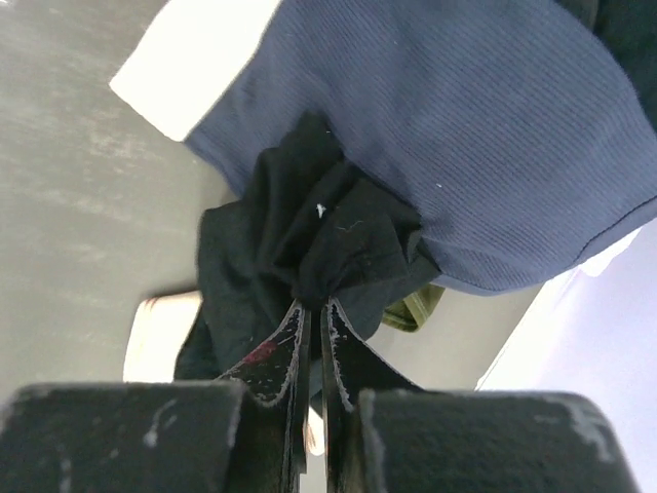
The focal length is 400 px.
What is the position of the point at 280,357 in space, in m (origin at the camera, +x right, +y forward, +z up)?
(-0.010, 0.088, -0.024)

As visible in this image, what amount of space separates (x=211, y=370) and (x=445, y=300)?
153 mm

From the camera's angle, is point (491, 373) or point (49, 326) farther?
point (491, 373)

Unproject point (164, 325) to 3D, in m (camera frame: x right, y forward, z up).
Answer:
(-0.088, 0.216, -0.040)

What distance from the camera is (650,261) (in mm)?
269

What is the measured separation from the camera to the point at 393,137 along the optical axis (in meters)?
0.160

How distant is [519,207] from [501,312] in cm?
13.1

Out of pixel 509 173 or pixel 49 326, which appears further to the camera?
pixel 49 326

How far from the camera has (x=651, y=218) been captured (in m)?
0.195

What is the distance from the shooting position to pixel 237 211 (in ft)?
0.532

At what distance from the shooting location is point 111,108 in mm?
180

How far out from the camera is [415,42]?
15.0cm

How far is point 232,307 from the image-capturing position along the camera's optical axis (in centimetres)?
17.6

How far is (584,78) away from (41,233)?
24.6 cm

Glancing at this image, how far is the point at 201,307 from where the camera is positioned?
0.189 meters

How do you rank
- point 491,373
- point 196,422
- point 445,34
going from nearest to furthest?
point 196,422 → point 445,34 → point 491,373

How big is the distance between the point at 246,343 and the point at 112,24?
146 mm
